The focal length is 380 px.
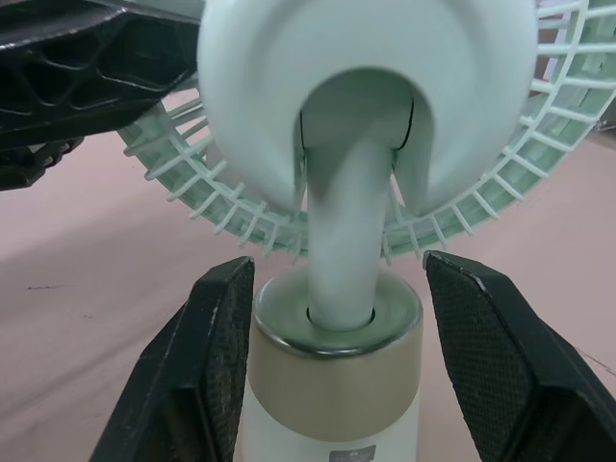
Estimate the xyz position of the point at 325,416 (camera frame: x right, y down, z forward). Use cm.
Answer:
(0.6, 5.1, 10.7)

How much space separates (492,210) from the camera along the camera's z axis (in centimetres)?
10.4

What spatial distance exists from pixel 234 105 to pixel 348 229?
0.122 feet

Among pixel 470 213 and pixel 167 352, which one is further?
pixel 470 213

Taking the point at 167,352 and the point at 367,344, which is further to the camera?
the point at 367,344

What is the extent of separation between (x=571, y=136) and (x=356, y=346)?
77mm

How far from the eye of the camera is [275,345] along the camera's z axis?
0.337 ft

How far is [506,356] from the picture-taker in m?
0.062

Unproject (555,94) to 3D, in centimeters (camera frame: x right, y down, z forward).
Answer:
(6.3, -3.6, 9.2)

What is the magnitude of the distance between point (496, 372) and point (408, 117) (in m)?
0.048

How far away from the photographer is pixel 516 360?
6.0cm

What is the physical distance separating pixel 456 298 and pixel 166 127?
0.250ft

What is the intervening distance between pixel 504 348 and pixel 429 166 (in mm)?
33

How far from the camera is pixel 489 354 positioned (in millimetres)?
67

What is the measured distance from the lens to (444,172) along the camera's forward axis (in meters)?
0.064

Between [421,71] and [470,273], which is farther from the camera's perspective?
[470,273]

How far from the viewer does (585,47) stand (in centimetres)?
8.6

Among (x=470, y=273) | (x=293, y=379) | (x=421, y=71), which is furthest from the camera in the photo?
(x=293, y=379)

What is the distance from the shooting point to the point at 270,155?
0.205ft

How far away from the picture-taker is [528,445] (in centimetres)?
6.1

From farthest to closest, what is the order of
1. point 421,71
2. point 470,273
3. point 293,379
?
point 293,379, point 470,273, point 421,71

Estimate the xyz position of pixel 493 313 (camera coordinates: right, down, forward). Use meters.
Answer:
(0.033, 0.013, 0.066)
